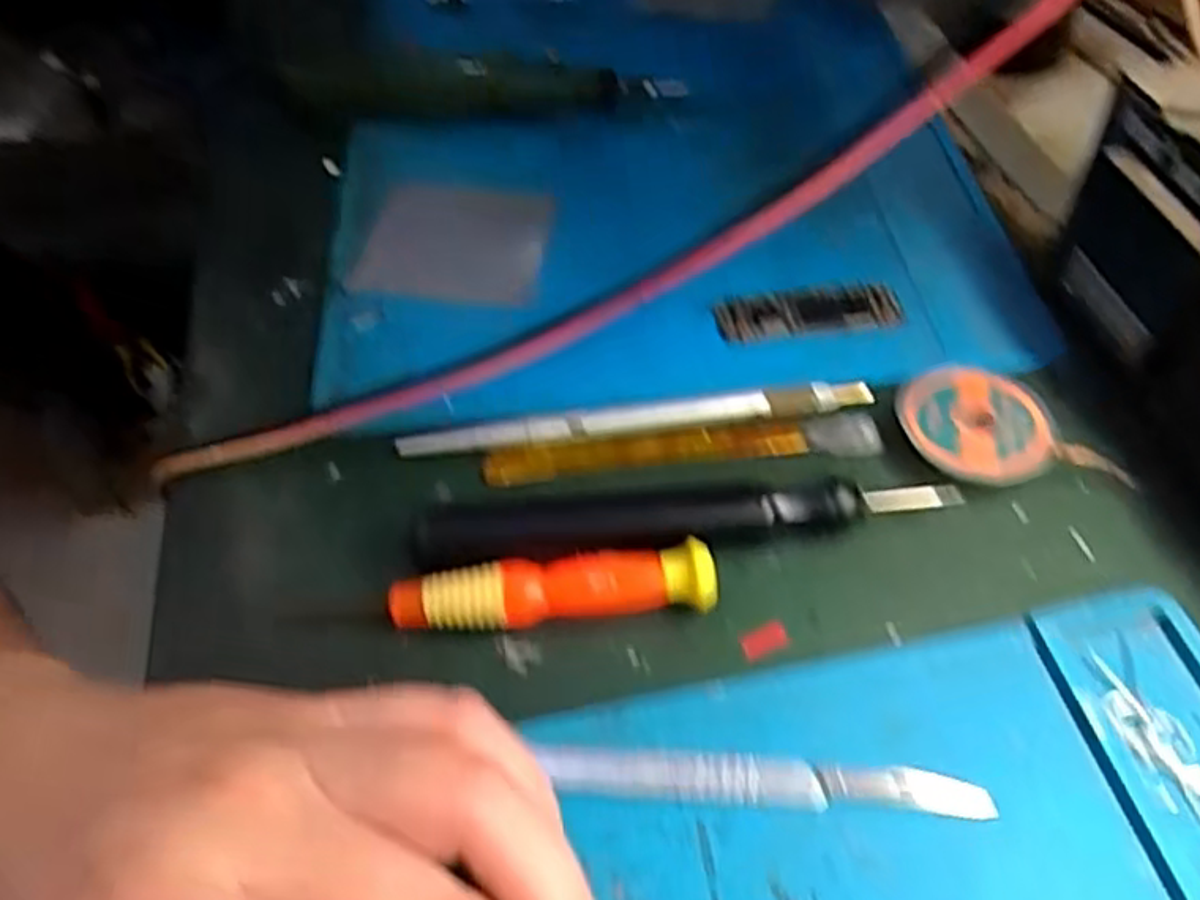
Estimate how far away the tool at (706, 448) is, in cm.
29.4
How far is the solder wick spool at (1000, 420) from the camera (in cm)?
29.0
